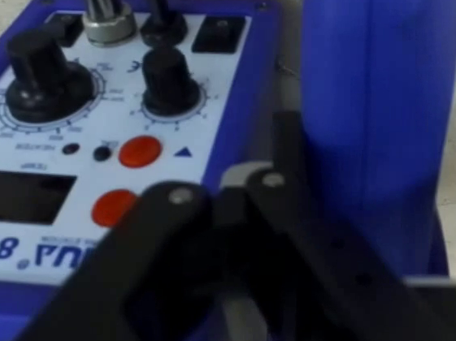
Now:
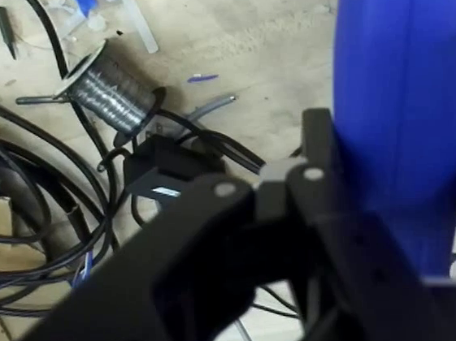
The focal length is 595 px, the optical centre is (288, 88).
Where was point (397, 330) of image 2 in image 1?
on the gripper
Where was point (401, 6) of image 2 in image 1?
moved
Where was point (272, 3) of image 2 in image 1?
out of view
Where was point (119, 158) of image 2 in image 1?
out of view
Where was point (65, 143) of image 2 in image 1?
out of view
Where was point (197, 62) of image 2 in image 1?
out of view
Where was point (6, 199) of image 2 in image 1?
out of view
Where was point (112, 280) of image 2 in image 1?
on the gripper
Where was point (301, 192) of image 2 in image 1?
on the gripper
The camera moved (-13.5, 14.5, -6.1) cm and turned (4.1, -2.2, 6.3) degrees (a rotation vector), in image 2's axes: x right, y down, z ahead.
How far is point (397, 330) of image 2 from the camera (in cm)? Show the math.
Same point in image 1: it moves with the camera, so can't triangulate
Depth by eye ≈ 7.5 cm
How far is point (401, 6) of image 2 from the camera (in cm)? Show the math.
Same point in image 1: it moved, so can't triangulate
Depth by eye ≈ 12.7 cm
